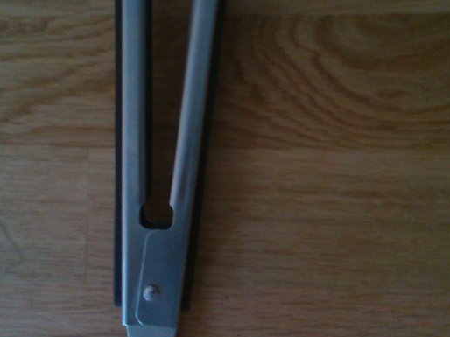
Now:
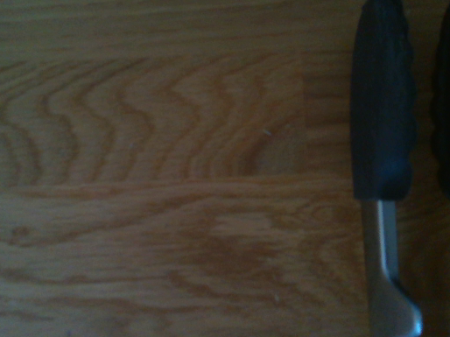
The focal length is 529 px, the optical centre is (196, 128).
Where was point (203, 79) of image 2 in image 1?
out of view
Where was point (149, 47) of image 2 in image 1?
out of view
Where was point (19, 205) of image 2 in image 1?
out of view
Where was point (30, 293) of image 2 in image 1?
out of view
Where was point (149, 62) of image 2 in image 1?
out of view
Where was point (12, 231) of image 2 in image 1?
out of view
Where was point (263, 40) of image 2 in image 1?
out of view
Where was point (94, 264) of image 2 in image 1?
out of view
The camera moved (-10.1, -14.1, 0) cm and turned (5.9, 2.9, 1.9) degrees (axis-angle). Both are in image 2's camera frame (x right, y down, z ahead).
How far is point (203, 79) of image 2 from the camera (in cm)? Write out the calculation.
Match in image 1: out of view, so can't triangulate
Estimated depth ≈ 22.8 cm
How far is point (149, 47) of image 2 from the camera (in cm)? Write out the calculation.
Match in image 1: out of view, so can't triangulate
Estimated depth ≈ 23.0 cm
